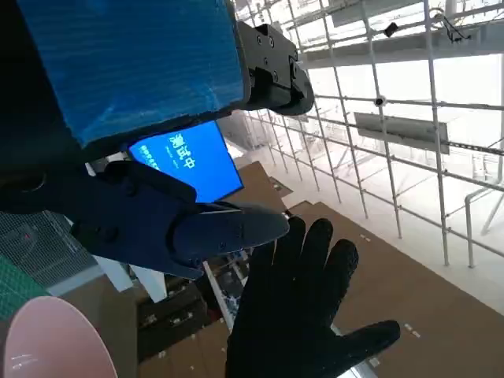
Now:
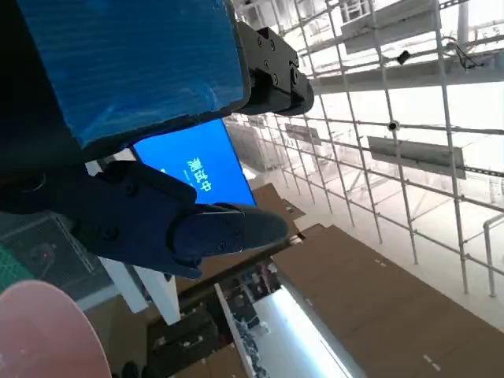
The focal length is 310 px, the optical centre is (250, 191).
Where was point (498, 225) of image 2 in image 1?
[478, 199]
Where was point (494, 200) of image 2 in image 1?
[475, 175]
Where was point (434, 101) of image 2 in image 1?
[420, 75]
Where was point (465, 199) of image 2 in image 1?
[448, 174]
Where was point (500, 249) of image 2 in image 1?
[480, 222]
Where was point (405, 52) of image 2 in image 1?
[393, 24]
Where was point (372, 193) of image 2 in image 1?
[358, 169]
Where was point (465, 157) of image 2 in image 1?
[449, 132]
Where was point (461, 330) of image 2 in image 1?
[440, 299]
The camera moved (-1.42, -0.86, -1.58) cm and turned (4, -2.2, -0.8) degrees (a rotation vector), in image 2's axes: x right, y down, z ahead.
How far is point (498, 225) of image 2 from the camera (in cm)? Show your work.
In image 1: (478, 199)
Lens distortion: small
Corrected for the turn = (478, 199) rotated by (-4, 2.2, 0.8) degrees = (498, 225)
Shift in x = 498 − 498 = 0 px, too small to triangulate
Depth ≈ 263.4 cm
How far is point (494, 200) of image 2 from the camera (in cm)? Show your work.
In image 1: (475, 175)
Lens distortion: small
Corrected for the turn = (475, 175) rotated by (-4, 2.2, 0.8) degrees = (494, 200)
Shift in x = 494 − 494 = 0 px, too small to triangulate
Depth ≈ 255.8 cm
